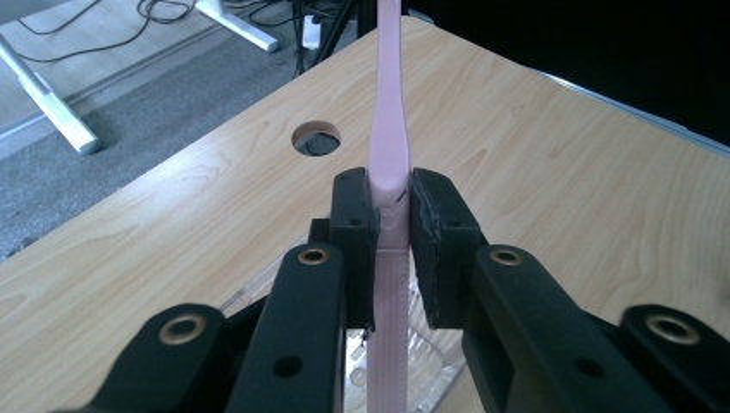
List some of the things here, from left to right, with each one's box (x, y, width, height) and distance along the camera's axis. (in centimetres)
1. clear plastic container: [220, 260, 245, 153]; 24.9 cm
2. black cable: [291, 0, 15, 77]; 130.7 cm
3. white power adapter: [301, 15, 21, 35]; 136.6 cm

